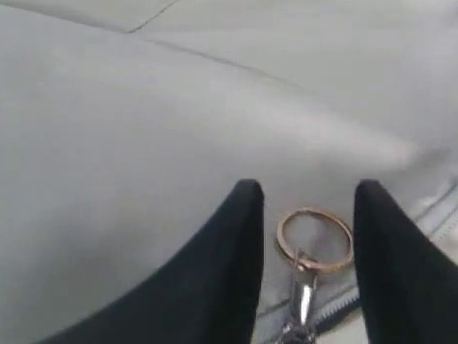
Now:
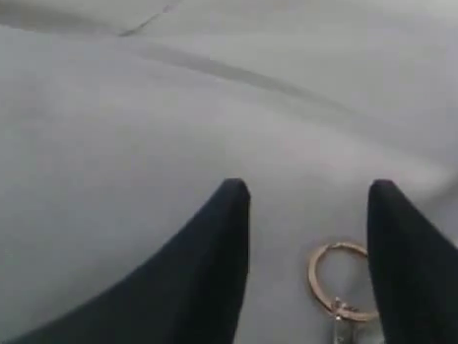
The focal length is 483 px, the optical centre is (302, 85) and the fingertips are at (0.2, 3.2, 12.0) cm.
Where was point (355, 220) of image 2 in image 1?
[328, 193]
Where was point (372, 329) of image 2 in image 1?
[333, 281]
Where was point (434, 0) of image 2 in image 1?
out of view
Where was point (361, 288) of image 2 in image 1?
[326, 245]
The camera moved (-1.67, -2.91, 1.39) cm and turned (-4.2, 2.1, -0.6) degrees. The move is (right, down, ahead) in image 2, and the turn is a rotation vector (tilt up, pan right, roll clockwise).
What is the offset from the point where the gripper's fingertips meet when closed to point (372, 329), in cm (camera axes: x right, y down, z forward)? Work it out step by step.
In image 1: (333, 281)
Lens distortion: small
Without the rotation = (333, 281) rotated by (4.2, -2.1, 0.6) degrees = (313, 241)
Disparity in y = 241 - 329 = -88 px
Pixels from centre = 241 - 85 = 156 px
Depth = (focal length * move down - pixels from centre * move ahead) / disparity = (483 * (-2.91) - 156 * 1.39) / (-88) = (-1405.53 - 216.84) / (-88) = -1622.37 / (-88) = 18.4 cm
Right of the camera: about 2.6 cm
Down from the camera: about 9.2 cm
From the fingertips = (right, down, depth) - fingertips = (2.6, 9.2, 18.4) - (0.2, 3.2, 12.0) = (2.4, 6.0, 6.4) cm
If I closed now, would that point be between the fingertips? no
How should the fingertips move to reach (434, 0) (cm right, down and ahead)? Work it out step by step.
In image 1: out of view, so can't triangulate
Depth by eye: about 29.9 cm
Right of the camera = (x - centre x) * depth / focal length = (434 - 302) * 29.9 / 483 = 8.2 cm
Down from the camera = (y - centre y) * depth / focal length = (0 - 85) * 29.9 / 483 = -5.3 cm
From the fingertips = (right, down, depth) - fingertips = (8.2, -5.3, 29.9) - (0.2, 3.2, 12.0) = (8.0, -8.5, 17.9) cm
If I closed now, would that point be between the fingertips? no
